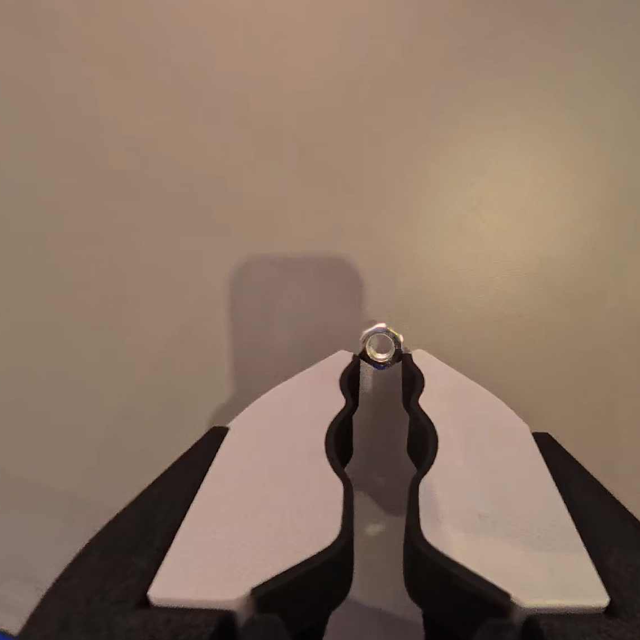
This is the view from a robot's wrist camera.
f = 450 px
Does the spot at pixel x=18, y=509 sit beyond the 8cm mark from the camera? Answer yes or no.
Yes.

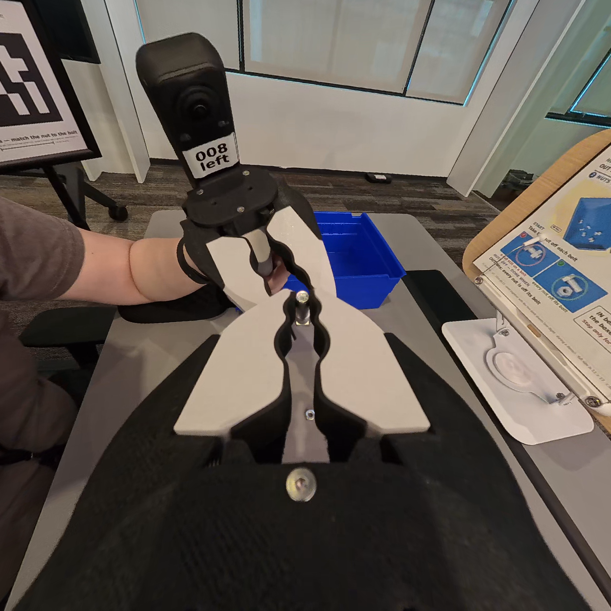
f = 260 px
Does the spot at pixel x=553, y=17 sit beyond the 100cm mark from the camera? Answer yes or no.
Yes.

